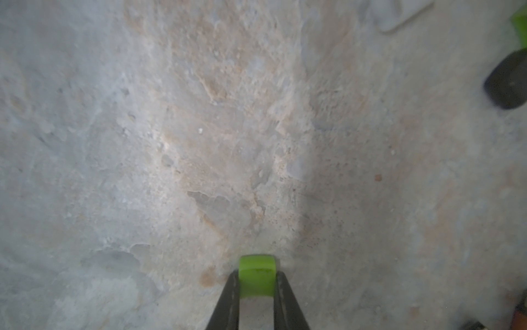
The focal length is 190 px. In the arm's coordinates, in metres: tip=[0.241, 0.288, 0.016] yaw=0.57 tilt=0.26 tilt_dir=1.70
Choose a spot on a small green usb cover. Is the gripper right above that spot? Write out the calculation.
Small green usb cover: pixel (257, 265)
Where the gripper would land: (256, 280)
Error right in the picture ≈ 0.000 m
Error up in the picture ≈ 0.012 m
Picture right, in the arm's axes = (cos(yaw), sin(yaw)) = (cos(0.57), sin(0.57)) = (0.842, 0.540)
Picture up, in the arm's axes = (-sin(yaw), cos(yaw)) = (-0.540, 0.842)
Move = error right × picture right + error up × picture up = 0.000 × (0.842, 0.540) + 0.012 × (-0.540, 0.842) = (-0.006, 0.010) m
Target = tip + move = (0.241, 0.288) + (-0.006, 0.010) = (0.235, 0.298) m
Distance to move = √((-0.006)² + 0.010²) = 0.012 m
Lined up (within 0.02 m)? 0.012 < 0.02, so yes
